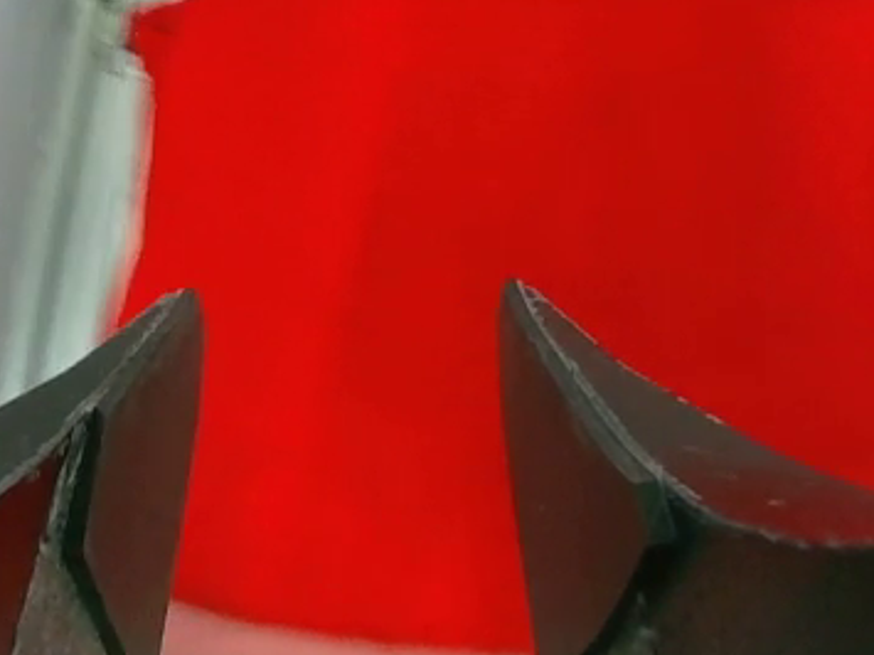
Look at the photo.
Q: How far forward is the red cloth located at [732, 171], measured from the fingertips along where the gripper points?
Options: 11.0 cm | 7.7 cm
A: 11.0 cm
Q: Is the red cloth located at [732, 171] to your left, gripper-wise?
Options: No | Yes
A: No
